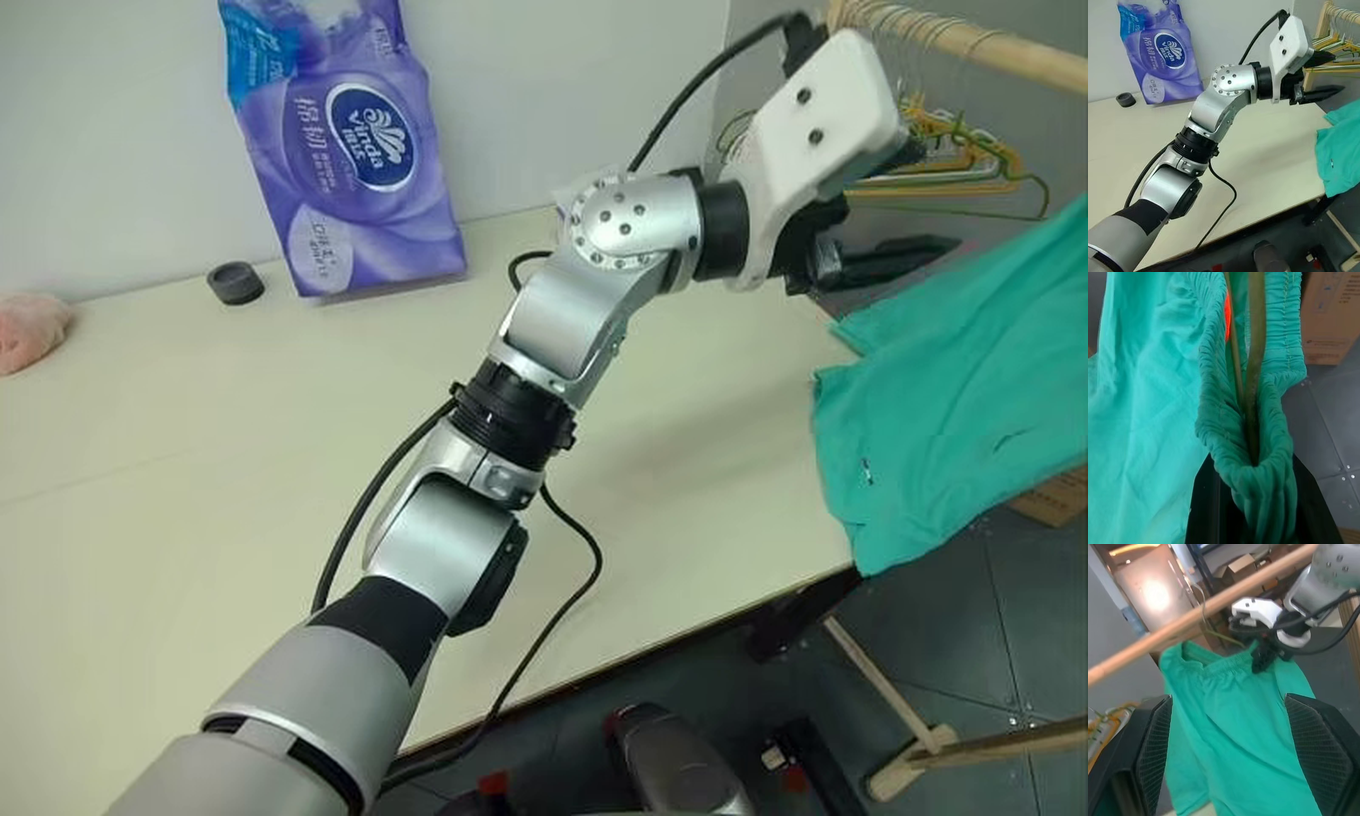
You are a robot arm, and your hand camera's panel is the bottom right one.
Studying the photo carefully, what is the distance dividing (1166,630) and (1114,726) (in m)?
0.262

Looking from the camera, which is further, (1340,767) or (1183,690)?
(1183,690)

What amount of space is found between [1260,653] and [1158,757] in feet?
1.051

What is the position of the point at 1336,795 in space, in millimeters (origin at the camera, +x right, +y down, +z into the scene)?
(34, 34, 67)

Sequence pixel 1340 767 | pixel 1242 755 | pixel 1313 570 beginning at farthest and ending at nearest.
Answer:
1. pixel 1242 755
2. pixel 1313 570
3. pixel 1340 767

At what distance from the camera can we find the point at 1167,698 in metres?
0.096

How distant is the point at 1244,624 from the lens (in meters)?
0.345

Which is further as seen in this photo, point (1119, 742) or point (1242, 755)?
point (1242, 755)

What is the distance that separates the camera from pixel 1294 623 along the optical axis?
304 millimetres

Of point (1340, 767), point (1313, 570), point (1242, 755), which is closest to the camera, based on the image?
point (1340, 767)

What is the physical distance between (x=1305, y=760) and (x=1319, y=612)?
0.257m

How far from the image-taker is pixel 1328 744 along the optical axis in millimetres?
71

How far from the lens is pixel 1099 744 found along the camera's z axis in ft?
1.509

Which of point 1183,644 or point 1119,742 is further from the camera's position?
point 1183,644

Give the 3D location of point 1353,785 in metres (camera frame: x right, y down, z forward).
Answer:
(0.036, 0.029, 0.062)

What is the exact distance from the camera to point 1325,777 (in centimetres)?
7.3

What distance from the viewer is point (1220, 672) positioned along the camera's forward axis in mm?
424

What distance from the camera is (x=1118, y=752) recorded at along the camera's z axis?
62 mm

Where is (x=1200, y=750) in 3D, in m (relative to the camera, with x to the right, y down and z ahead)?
(-0.043, 0.126, 0.392)

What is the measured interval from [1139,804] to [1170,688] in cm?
34.8

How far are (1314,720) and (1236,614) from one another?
285mm

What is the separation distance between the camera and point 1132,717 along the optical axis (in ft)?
0.249

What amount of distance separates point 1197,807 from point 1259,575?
44.4cm
